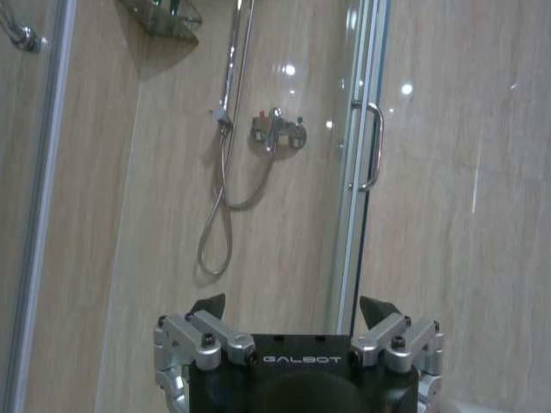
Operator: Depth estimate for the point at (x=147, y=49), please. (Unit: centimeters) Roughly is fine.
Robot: The point at (x=147, y=49) sits about 111 cm away.
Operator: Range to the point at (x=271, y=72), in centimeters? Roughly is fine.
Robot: Its depth is about 109 cm.
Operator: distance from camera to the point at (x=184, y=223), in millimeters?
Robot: 1052 mm, roughly.
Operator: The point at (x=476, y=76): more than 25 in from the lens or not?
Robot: yep
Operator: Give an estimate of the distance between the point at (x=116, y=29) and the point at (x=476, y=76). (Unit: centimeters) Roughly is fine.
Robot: It's about 127 cm.
